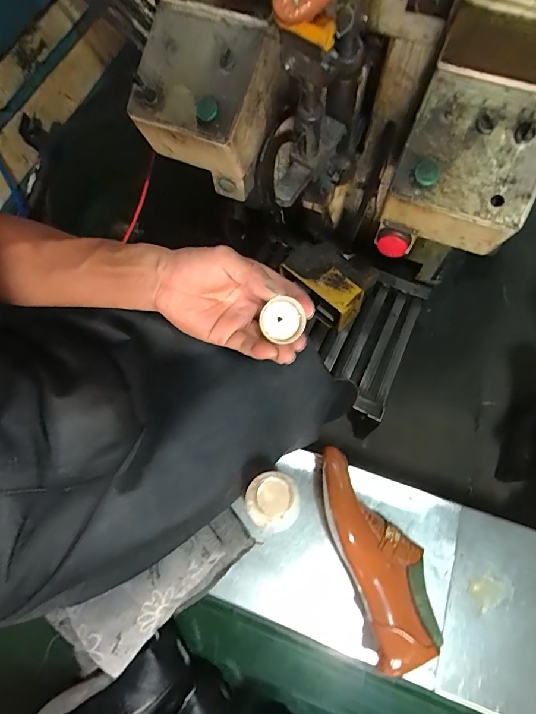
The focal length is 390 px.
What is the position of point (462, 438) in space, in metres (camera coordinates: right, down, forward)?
(0.689, 0.288, 1.383)

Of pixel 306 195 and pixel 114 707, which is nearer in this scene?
pixel 114 707

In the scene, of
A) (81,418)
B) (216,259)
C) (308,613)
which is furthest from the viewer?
(308,613)

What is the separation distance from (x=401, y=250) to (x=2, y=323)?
0.780 metres

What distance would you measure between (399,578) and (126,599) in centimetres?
32.0

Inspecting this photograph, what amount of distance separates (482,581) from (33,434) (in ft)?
1.900

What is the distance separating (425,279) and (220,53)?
3.595 ft

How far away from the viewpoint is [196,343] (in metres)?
0.519

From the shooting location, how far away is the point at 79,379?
0.435 meters

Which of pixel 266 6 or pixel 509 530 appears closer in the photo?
pixel 509 530

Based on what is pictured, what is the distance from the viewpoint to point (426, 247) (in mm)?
1374

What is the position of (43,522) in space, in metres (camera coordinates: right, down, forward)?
(-0.219, 0.162, 0.381)

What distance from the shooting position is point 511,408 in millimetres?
1304

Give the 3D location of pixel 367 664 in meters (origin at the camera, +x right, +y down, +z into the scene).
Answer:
(0.129, 0.398, 0.505)

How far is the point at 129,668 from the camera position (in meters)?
0.455

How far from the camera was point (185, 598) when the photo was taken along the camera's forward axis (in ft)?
1.598

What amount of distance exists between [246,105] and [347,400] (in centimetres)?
72.7

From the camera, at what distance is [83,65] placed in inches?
40.18

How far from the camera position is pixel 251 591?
514 millimetres

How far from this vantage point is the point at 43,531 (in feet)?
1.241

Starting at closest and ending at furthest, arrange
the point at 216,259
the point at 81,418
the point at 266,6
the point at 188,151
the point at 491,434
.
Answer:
1. the point at 216,259
2. the point at 81,418
3. the point at 266,6
4. the point at 188,151
5. the point at 491,434

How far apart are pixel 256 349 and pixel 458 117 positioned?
0.643m

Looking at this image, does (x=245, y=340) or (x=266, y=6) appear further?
(x=266, y=6)
